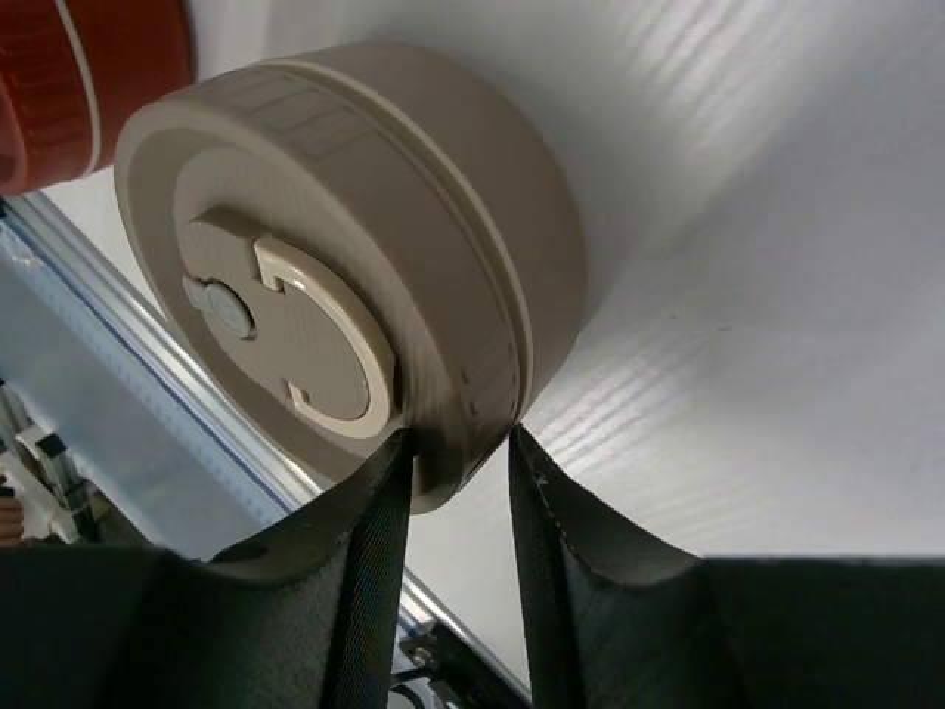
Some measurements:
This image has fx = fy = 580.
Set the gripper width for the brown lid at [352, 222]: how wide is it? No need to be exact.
About 10cm.

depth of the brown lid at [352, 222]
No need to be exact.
Its depth is about 11cm.

